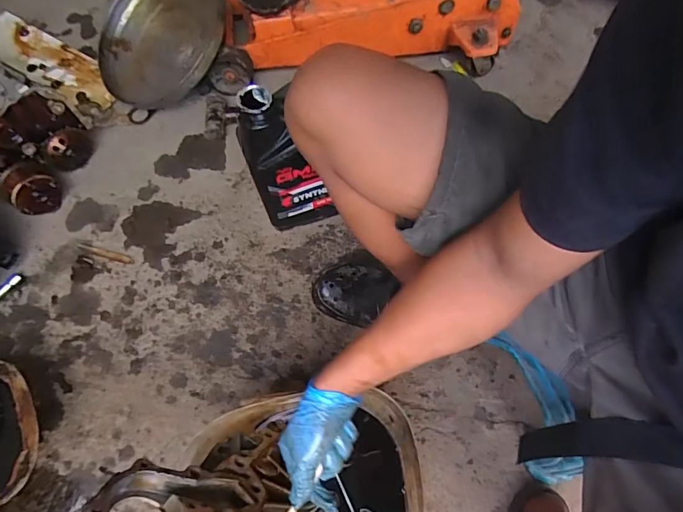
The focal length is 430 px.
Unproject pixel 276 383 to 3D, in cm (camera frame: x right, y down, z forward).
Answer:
(-10.7, 21.4, 70.9)

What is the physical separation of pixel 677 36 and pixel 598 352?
271mm

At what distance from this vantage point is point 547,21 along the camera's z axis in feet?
3.233

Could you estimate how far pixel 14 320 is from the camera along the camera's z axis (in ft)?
2.559

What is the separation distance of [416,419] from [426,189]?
433 millimetres

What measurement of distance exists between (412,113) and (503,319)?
0.641 feet

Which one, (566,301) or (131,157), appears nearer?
(566,301)

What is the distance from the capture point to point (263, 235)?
82.5 centimetres

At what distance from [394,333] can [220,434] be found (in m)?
0.355

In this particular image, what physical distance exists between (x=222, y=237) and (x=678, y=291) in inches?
28.29

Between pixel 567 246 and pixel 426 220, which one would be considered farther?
pixel 426 220

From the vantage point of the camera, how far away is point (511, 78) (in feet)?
3.056

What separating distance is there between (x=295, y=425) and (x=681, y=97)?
41.4cm

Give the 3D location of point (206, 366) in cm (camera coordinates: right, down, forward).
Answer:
(-22.7, 18.9, 73.0)

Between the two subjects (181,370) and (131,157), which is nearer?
(181,370)

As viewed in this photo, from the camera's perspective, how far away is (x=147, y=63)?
1.000 metres

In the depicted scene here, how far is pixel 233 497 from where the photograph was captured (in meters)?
0.484

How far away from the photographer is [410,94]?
0.366m

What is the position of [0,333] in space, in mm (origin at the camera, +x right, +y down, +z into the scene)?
(-583, 136, 767)

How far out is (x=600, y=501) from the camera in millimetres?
322

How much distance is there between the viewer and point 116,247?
839mm

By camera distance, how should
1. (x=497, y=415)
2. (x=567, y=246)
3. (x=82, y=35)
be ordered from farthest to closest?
(x=82, y=35), (x=497, y=415), (x=567, y=246)

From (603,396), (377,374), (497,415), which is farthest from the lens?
(497,415)
